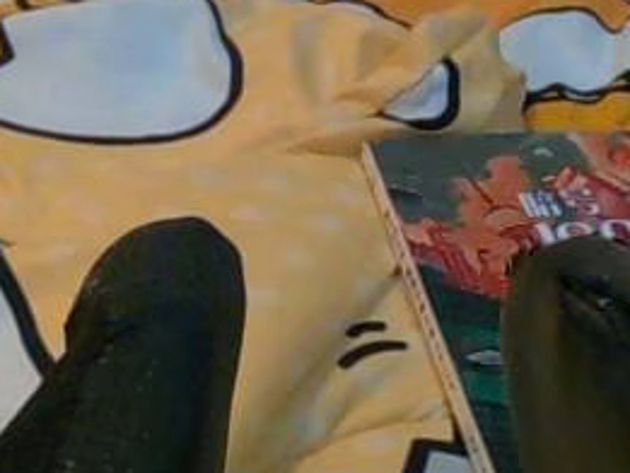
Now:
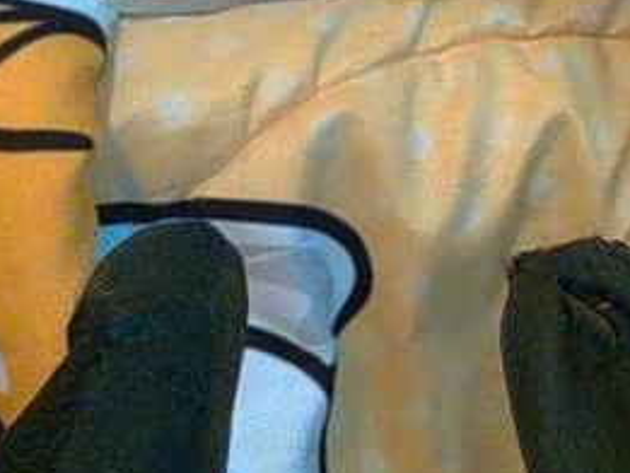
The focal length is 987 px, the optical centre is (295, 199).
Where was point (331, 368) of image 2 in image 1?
out of view
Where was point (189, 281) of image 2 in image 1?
on the gripper
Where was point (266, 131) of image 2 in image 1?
out of view
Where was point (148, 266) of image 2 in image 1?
on the gripper
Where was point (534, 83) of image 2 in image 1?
out of view
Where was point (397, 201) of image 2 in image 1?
out of view
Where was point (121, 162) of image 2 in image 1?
out of view
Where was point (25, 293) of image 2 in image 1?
out of view
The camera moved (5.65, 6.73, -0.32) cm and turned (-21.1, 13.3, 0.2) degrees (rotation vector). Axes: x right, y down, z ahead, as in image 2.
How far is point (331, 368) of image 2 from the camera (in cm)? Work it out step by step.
Match in image 1: out of view, so can't triangulate
Estimated depth ~ 28.3 cm
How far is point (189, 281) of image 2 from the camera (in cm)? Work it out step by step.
Match in image 1: it moves with the camera, so can't triangulate
Estimated depth ~ 8.5 cm
